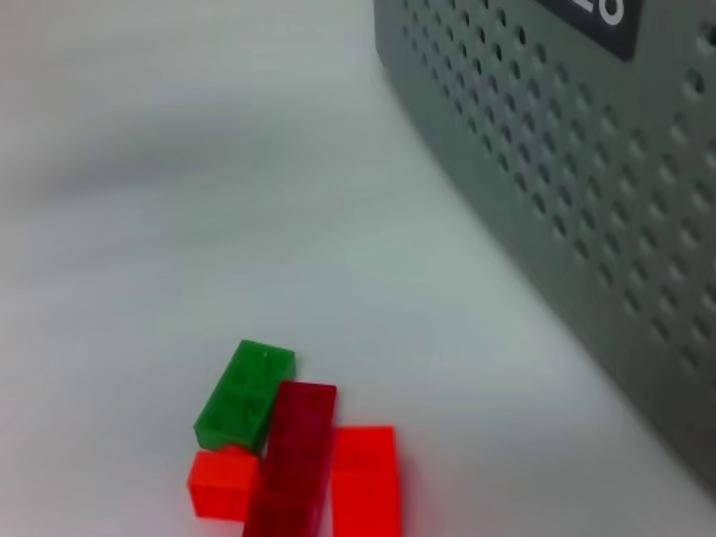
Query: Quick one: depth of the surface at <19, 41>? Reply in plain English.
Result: The surface at <19, 41> lies at roughly 0.402 m from the camera.
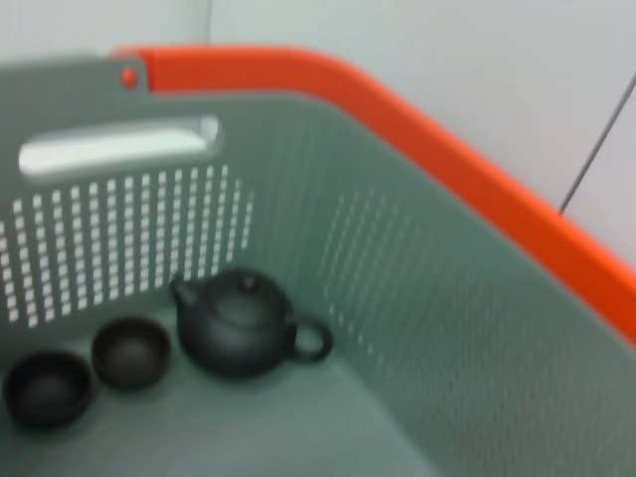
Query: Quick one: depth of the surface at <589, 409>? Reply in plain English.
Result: The surface at <589, 409> lies at roughly 0.308 m from the camera.
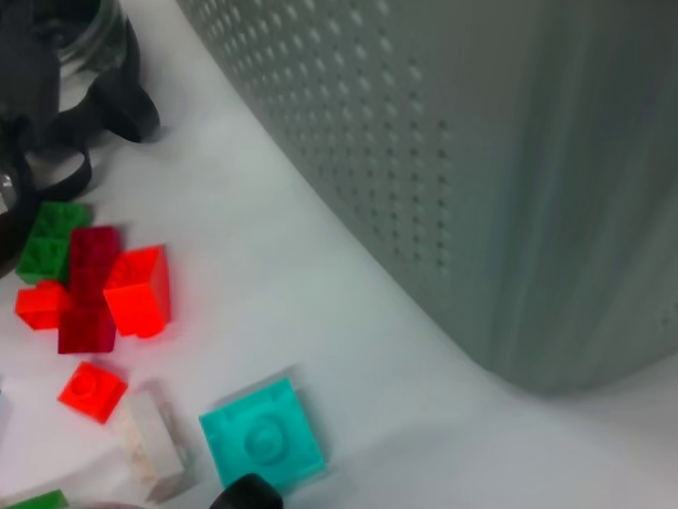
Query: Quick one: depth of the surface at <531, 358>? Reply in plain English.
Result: The surface at <531, 358> lies at roughly 0.223 m from the camera.
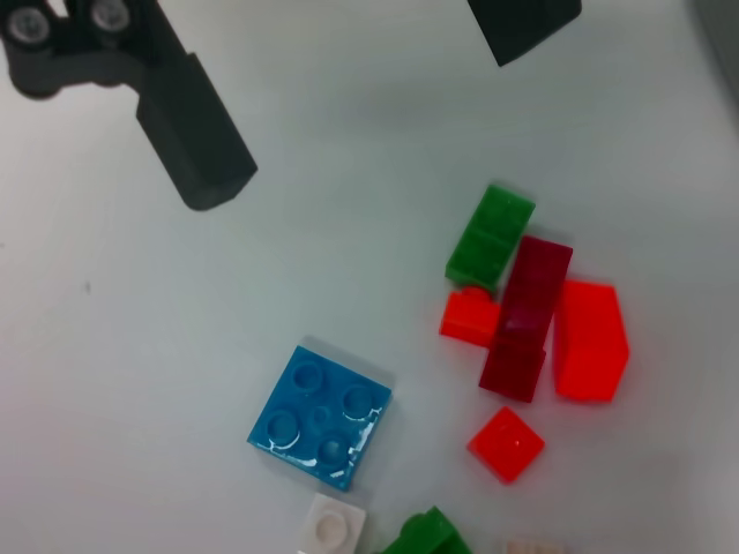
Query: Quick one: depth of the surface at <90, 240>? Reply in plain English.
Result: The surface at <90, 240> lies at roughly 0.227 m from the camera.
